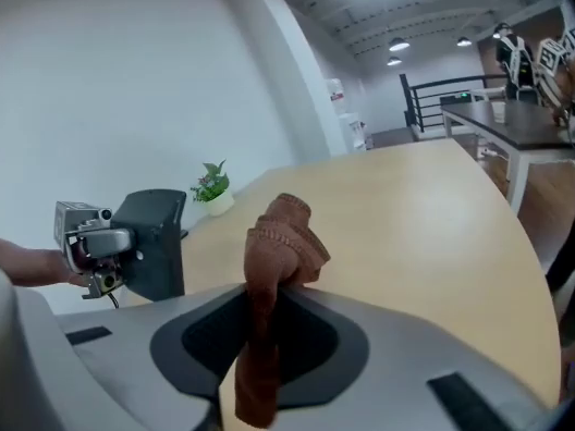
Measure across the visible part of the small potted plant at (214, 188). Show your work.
True size ≈ 14.9 cm
Endpoints: (194, 193), (228, 186)
Apparent size = sqrt((228 - 194)^2 + (193 - 186)^2) = 35 px
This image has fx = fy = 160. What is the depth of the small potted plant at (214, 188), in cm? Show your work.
Depth = focal length * true size / apparent size = 160 * 14.9 / 35 = 68.1 cm
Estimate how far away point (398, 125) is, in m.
3.72
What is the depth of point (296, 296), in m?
0.08
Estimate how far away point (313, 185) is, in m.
0.58
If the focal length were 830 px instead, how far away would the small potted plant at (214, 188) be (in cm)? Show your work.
Depth = focal length * true size / apparent size = 830 * 14.9 / 35 = 353.3 cm
